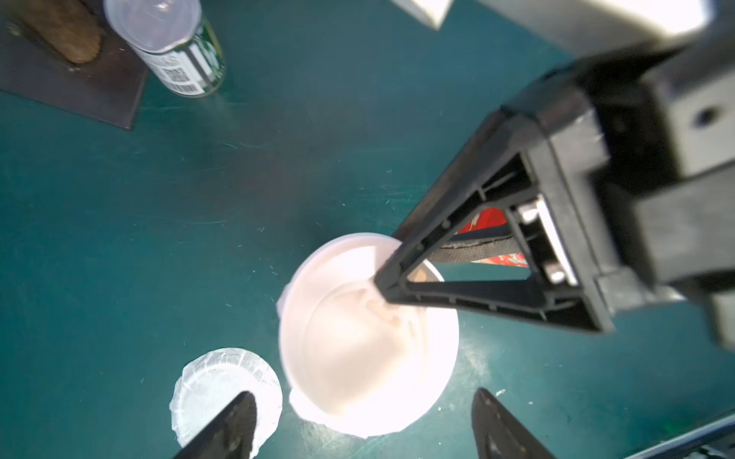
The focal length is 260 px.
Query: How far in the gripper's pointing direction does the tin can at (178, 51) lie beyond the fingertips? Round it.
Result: 0.21 meters.
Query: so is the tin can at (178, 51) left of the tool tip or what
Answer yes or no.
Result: Yes.
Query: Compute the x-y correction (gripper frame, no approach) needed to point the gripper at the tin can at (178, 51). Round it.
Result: 0.16 meters to the left and 0.13 meters up.
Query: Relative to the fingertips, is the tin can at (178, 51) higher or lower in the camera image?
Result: Higher.
